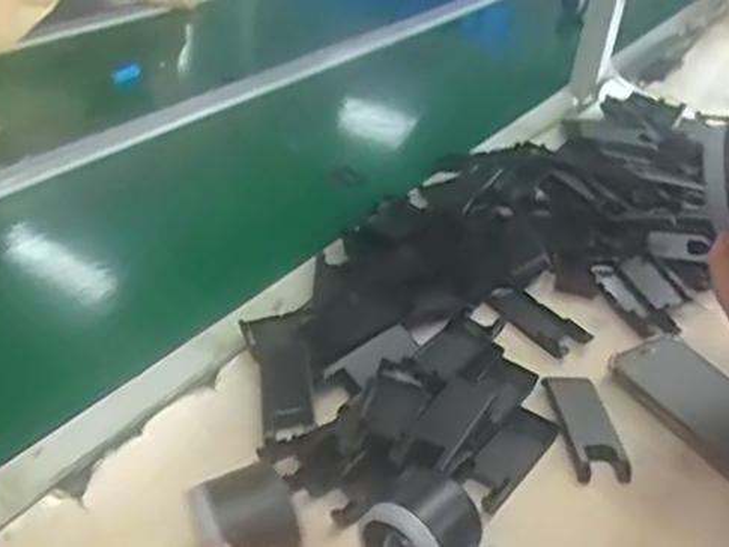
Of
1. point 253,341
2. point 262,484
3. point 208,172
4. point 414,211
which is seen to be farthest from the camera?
point 208,172

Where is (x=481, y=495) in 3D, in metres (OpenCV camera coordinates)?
(0.080, 0.151, 0.576)

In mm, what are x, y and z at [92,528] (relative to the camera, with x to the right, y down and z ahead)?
(-168, 157, 520)

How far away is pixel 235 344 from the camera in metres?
0.68

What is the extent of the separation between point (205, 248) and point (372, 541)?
1366 millimetres

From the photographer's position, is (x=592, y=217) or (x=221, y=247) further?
(x=221, y=247)

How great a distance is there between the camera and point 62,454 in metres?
0.56

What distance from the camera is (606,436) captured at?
63.5 cm

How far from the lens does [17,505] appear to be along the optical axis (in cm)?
52.6

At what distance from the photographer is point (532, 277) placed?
0.80m

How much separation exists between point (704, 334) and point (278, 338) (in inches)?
15.24

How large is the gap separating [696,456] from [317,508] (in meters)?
0.29

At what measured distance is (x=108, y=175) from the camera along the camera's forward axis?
5.814ft

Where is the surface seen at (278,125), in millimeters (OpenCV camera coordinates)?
(-165, -285, 1625)

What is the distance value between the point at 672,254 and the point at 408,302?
29.0 centimetres

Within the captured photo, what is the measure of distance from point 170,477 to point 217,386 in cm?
9.6

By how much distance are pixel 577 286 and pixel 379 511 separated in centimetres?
39.1

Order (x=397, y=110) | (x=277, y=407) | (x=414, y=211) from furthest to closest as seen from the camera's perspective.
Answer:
(x=397, y=110), (x=414, y=211), (x=277, y=407)

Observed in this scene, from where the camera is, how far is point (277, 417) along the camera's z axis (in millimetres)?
608

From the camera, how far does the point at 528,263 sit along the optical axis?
2.649ft

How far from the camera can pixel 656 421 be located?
663 mm

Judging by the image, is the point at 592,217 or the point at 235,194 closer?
the point at 592,217

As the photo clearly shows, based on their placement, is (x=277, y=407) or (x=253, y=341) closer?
(x=277, y=407)
